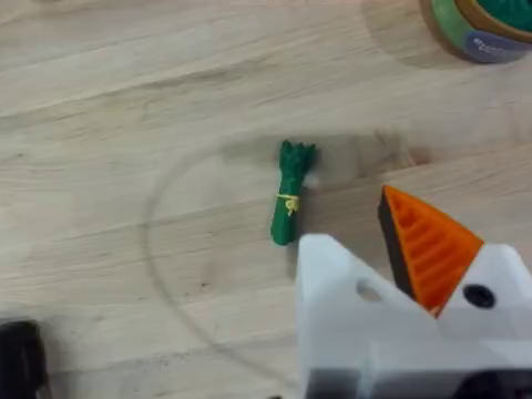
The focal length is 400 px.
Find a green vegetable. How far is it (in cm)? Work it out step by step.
Pixel: (289, 191)
Edges: (284, 245), (299, 141)
Apparent size = sqrt((299 - 284)^2 + (245 - 141)^2) = 105 px
Real size ≈ 10.4 cm
Depth = focal length * real size / apparent size = 400 * 10.4 / 105 = 39.6 cm
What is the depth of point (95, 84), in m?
0.44
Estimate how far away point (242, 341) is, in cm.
40.7
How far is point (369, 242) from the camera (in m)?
0.41
